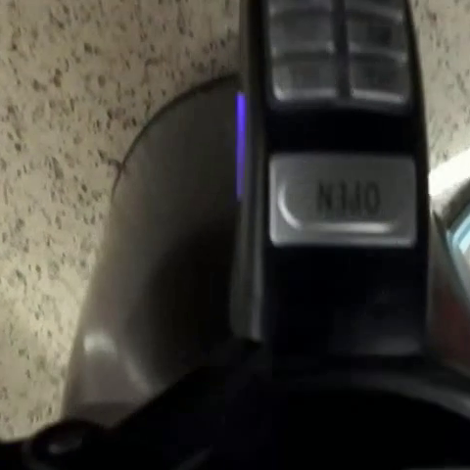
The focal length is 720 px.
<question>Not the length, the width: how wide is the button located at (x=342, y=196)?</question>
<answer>Approx. 1.9 centimetres</answer>
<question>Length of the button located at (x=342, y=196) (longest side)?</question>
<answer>Approx. 3.1 centimetres</answer>
